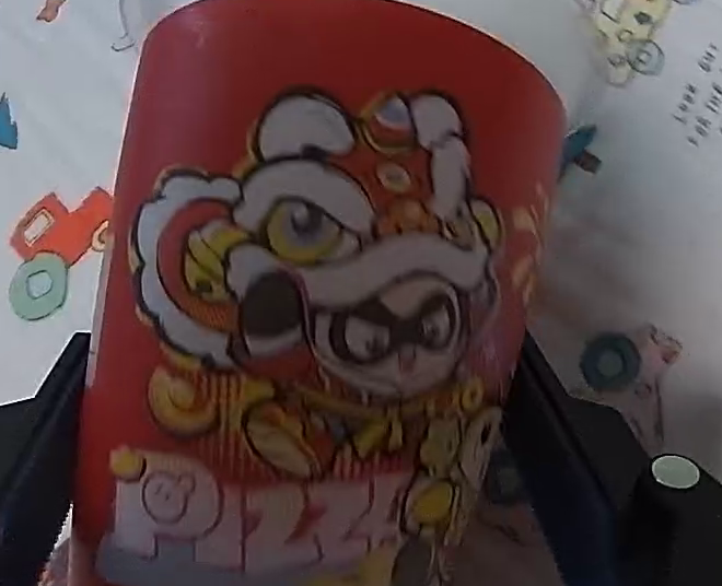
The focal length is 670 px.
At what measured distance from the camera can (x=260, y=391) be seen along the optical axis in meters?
0.080

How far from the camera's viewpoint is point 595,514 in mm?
81

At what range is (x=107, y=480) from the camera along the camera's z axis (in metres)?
0.085

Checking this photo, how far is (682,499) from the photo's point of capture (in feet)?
0.253

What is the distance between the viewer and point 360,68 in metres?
0.079

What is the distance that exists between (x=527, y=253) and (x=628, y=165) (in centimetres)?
7.0

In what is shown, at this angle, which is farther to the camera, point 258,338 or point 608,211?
point 608,211

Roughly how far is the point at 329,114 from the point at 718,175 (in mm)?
109

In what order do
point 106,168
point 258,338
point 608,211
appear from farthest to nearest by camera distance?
1. point 106,168
2. point 608,211
3. point 258,338

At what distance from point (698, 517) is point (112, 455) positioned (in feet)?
0.249

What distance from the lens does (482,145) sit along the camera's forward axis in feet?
0.281

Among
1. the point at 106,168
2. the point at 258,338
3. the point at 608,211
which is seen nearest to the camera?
the point at 258,338

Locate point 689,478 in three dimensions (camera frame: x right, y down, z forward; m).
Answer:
(0.044, 0.026, 0.080)

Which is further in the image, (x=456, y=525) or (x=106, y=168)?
(x=106, y=168)

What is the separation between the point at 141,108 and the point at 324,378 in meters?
0.045

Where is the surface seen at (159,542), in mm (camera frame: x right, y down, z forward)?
(-25, 33, 81)

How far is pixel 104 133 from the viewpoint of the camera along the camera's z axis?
19.2 cm

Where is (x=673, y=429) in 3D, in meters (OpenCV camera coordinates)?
(0.065, 0.031, 0.130)

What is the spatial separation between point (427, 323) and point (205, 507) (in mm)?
36

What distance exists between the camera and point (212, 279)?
8.0 cm

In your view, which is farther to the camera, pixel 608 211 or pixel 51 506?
pixel 608 211

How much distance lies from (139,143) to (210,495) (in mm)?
48

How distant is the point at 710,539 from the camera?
0.071m
